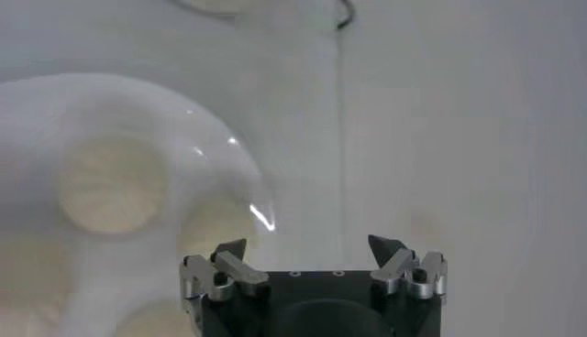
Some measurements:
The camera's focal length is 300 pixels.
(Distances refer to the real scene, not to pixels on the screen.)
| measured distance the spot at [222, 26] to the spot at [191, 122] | 14.8 cm. |
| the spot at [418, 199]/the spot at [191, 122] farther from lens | The spot at [418, 199]. |
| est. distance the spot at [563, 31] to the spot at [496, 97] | 9.6 cm. |
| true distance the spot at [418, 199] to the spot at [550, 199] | 14.9 cm. |
